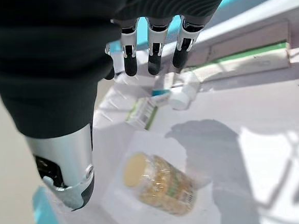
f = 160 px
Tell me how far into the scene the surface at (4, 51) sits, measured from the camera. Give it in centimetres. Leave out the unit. 4.2
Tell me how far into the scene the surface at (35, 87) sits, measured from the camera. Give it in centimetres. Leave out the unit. 4.9
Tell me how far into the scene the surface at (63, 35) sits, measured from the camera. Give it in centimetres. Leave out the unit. 4.3
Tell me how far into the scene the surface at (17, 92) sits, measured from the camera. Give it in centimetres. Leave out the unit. 4.9
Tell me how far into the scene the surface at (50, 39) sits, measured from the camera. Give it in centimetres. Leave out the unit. 4.3
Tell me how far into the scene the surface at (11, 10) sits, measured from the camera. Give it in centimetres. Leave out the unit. 3.8
